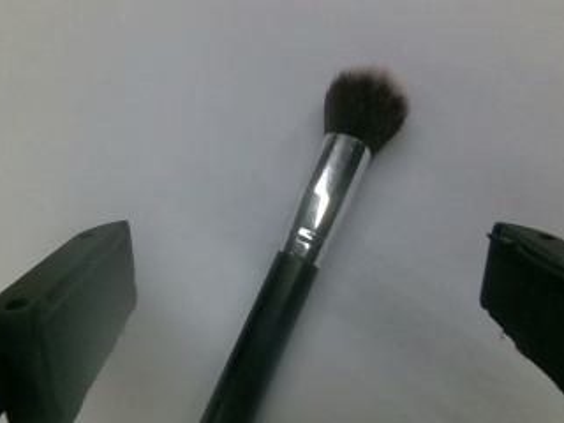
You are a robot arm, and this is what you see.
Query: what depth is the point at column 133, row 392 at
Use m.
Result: 0.141 m
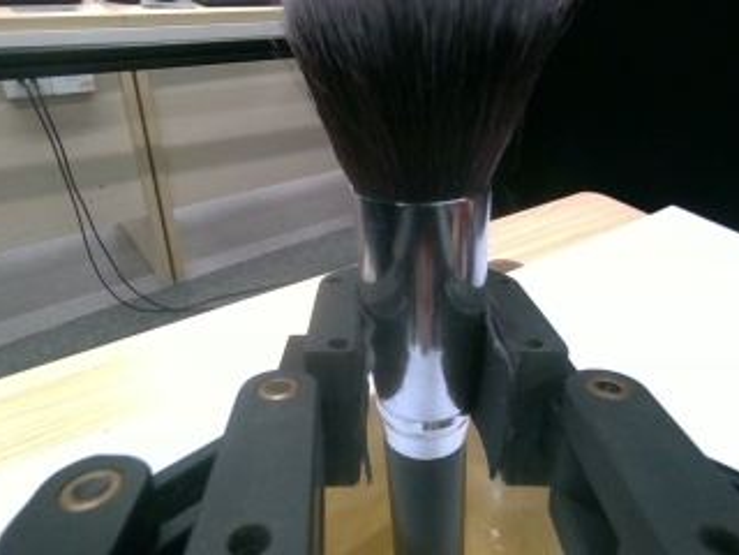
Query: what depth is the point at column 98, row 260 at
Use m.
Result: 1.356 m
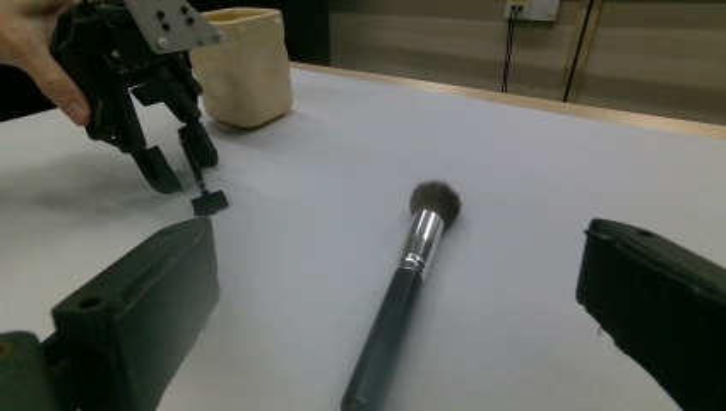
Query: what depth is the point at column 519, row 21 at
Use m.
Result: 1.303 m
